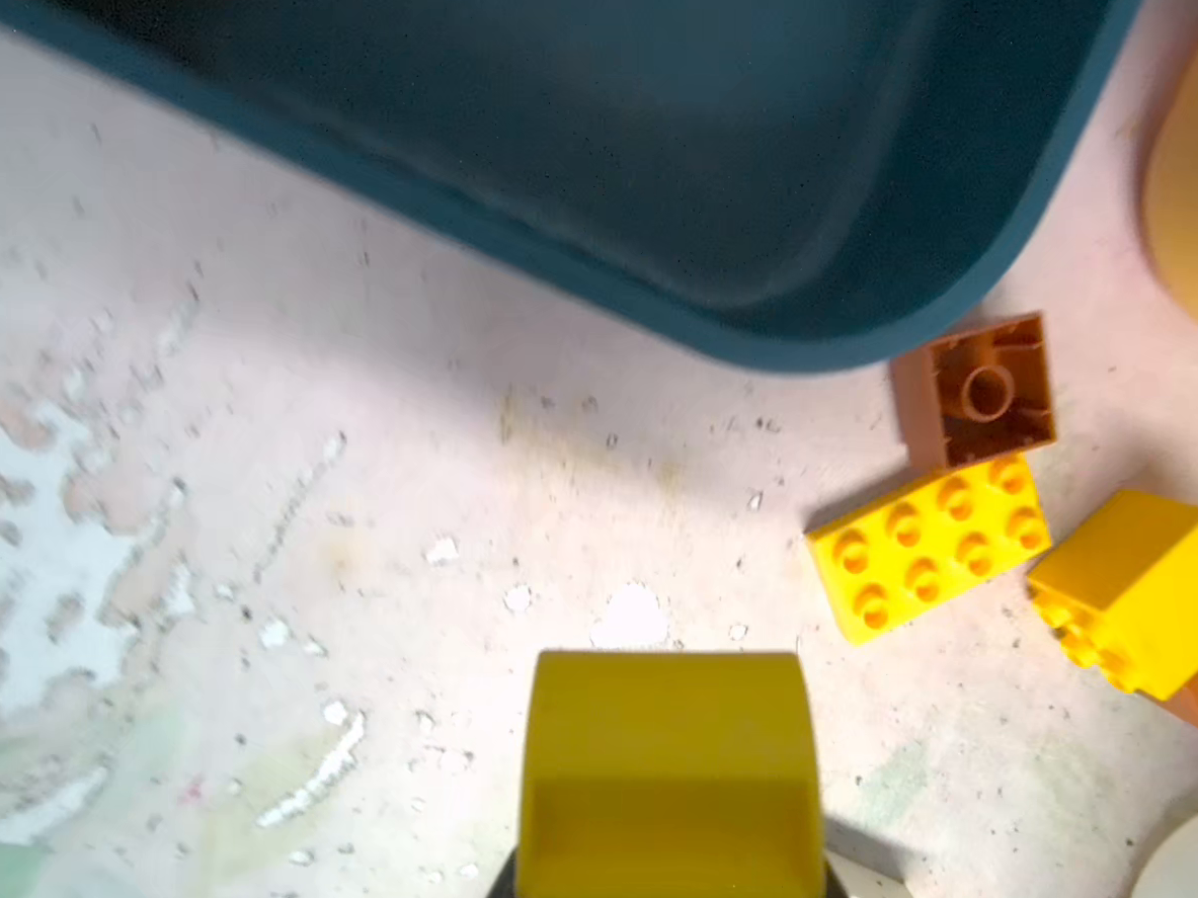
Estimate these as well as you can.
With respect to the brown lego located at 973,382, the dark blue tub located at 717,61 is positioned to the left in the frame.
Horizontal move in the image needed to bring the dark blue tub located at 717,61 to the yellow lego located at 953,529: right.
Horizontally in the image, the yellow lego located at 953,529 is, relative to the yellow brick located at 669,820, to the right.
Sliding the dark blue tub located at 717,61 over to the brown lego located at 973,382 would move it in the image in this vertical direction: down.
the depth move for the yellow brick located at 669,820 to reach the yellow lego located at 953,529, relative to the camera, is farther
